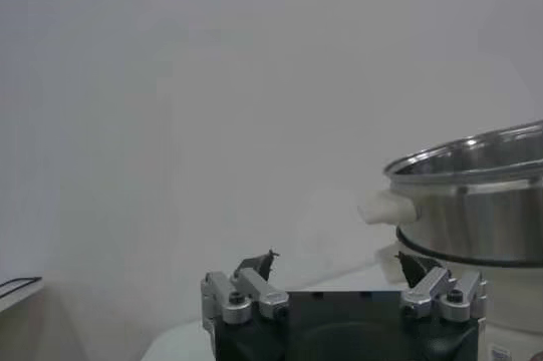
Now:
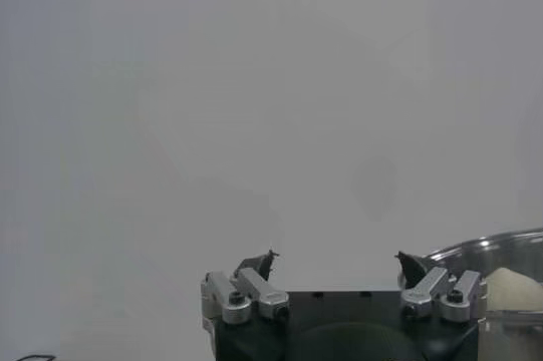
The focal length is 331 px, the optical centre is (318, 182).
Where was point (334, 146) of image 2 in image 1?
[316, 54]
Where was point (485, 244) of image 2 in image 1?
[472, 143]
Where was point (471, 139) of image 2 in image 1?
[458, 46]
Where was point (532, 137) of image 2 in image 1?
[521, 43]
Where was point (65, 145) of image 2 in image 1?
[13, 56]
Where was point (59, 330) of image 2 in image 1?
[43, 254]
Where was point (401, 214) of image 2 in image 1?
[387, 126]
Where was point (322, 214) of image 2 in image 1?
[306, 127]
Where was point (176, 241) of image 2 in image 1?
[154, 160]
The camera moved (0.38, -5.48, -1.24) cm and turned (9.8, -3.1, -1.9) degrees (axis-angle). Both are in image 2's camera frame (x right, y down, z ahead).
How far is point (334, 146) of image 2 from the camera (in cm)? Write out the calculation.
Match in image 1: (316, 54)
Lens distortion: small
Corrected for the turn = (316, 54) rotated by (-9.8, 3.1, 1.9) degrees = (337, 116)
Shift in y = 116 - 146 = -30 px
Pixels from centre = 116 - 182 = -66 px
Depth = (focal length * move down - pixels from centre * move ahead) / shift = (331 * (-5.48) - (-66) * (-1.24)) / (-30) = (-1813.88 - 81.84) / (-30) = -1895.72 / (-30) = 63.2 cm
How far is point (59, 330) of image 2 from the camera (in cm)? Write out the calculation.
Match in image 1: (43, 254)
Lens distortion: small
Corrected for the turn = (43, 254) rotated by (-9.8, 3.1, 1.9) degrees = (56, 302)
Shift in y = 302 - 330 = -28 px
Pixels from centre = 302 - 182 = 120 px
Depth = (focal length * move down - pixels from centre * move ahead) / shift = (331 * (-5.48) - 120 * (-1.24)) / (-28) = (-1813.88 - (-148.8)) / (-28) = -1665.08 / (-28) = 59.5 cm
